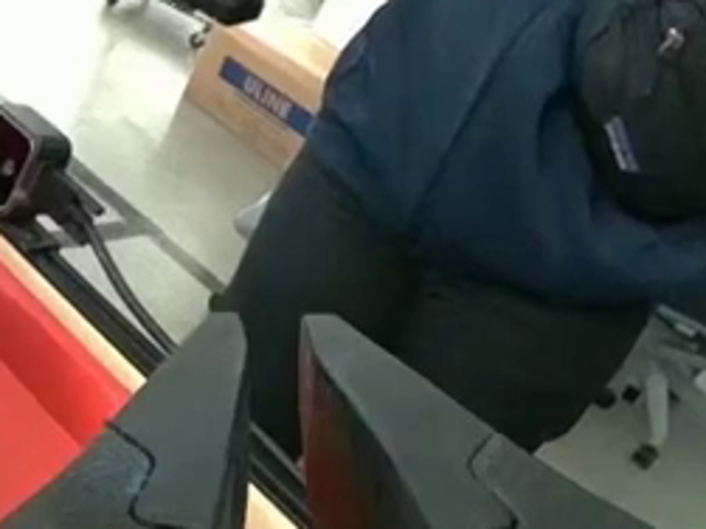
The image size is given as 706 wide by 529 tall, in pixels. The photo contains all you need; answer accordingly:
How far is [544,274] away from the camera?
629mm

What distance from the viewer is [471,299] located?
66.8 cm

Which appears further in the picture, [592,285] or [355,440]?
[592,285]

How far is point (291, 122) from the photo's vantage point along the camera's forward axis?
2966 mm

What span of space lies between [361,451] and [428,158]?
56.4 cm

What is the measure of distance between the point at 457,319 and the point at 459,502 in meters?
0.610

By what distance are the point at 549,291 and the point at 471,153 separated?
106mm

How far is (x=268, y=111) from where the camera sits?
2.987 meters

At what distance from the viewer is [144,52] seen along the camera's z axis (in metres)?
3.446

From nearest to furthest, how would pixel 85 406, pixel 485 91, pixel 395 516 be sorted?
pixel 395 516 < pixel 85 406 < pixel 485 91

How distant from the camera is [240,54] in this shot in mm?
3028

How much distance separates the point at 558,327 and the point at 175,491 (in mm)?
611

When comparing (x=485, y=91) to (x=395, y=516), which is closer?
(x=395, y=516)

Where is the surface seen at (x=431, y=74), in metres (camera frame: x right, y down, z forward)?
(0.051, -0.131, 0.633)

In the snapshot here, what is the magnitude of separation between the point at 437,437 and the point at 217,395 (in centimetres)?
2.0

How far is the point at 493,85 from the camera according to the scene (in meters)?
0.605

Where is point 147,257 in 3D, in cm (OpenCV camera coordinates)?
(-49.9, -1.7, 216.3)

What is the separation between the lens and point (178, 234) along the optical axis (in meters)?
2.320

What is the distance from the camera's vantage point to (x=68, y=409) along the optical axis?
0.355 metres

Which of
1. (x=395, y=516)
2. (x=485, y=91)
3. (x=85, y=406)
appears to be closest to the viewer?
(x=395, y=516)

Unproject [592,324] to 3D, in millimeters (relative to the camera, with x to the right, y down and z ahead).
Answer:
(159, 40, 660)

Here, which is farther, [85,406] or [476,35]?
[476,35]

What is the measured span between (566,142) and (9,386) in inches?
15.39
